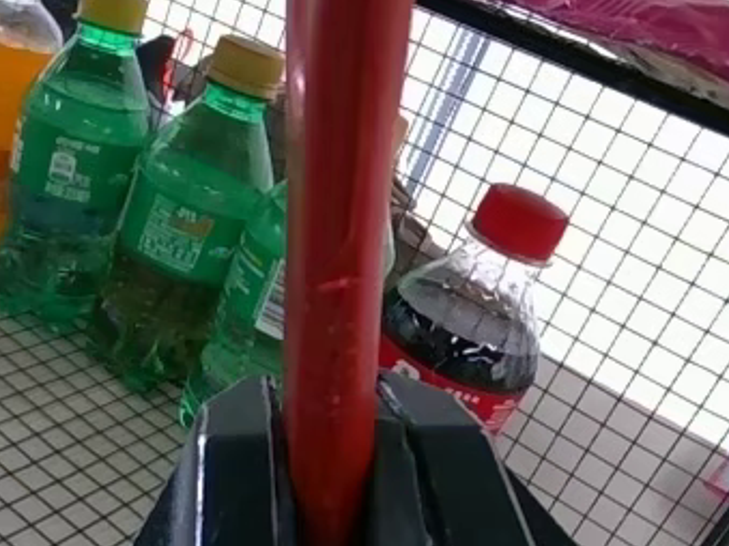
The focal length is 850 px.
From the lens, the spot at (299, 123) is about 6.5 centimeters away.
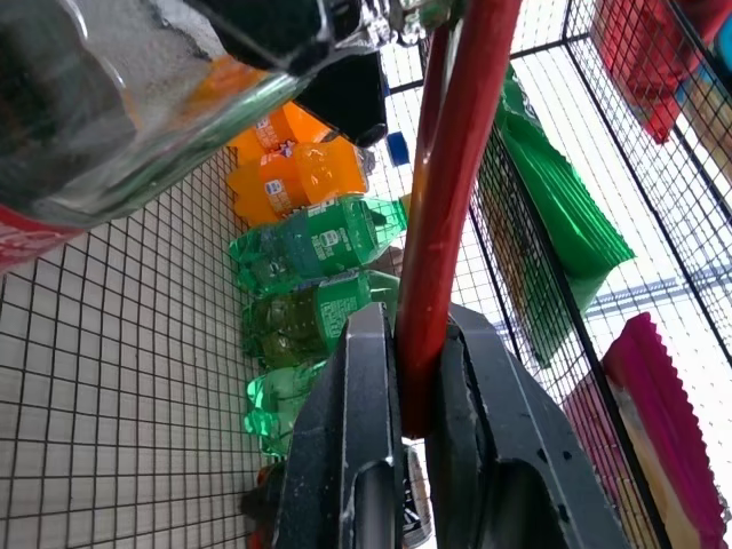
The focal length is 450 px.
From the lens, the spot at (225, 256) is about 38.8 centimeters away.
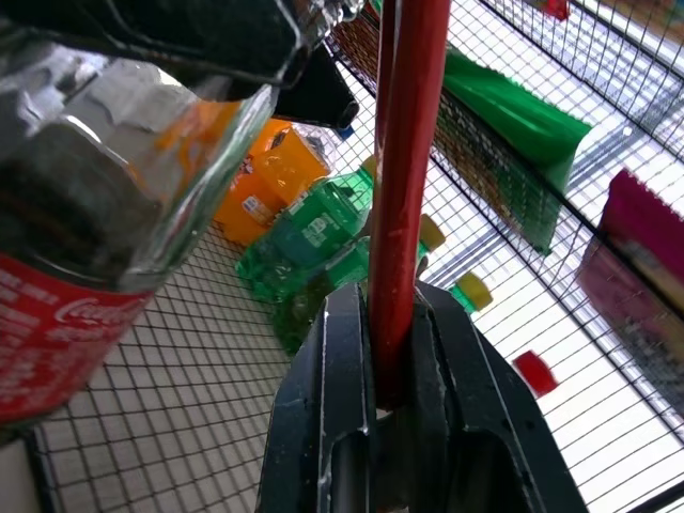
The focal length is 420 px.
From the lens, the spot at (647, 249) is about 16.4 centimeters away.
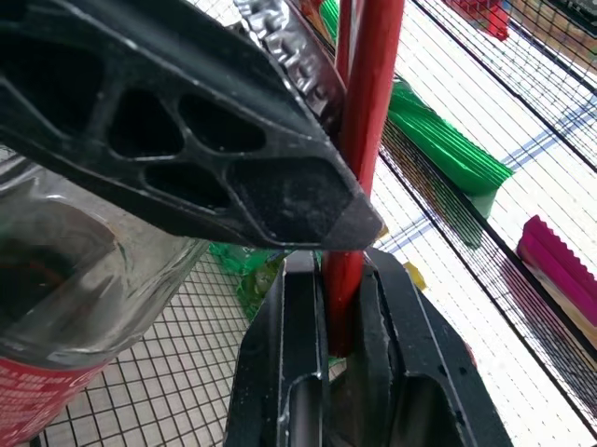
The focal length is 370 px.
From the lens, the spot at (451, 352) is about 6.2 centimeters away.
